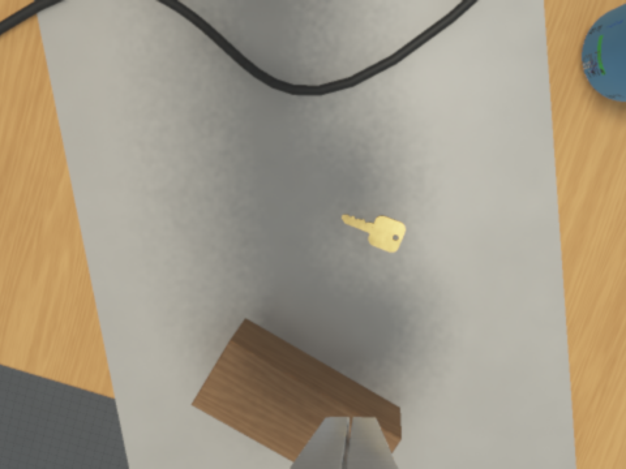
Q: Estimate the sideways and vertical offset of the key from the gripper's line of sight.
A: Right 0.4 centimeters and up 0.6 centimeters.
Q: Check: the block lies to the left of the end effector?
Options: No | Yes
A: Yes
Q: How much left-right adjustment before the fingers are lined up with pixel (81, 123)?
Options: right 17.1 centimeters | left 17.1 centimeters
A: left 17.1 centimeters
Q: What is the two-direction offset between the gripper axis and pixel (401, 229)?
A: Right 1.6 centimeters and up 0.7 centimeters.
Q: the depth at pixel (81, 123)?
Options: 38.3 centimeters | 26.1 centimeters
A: 38.3 centimeters
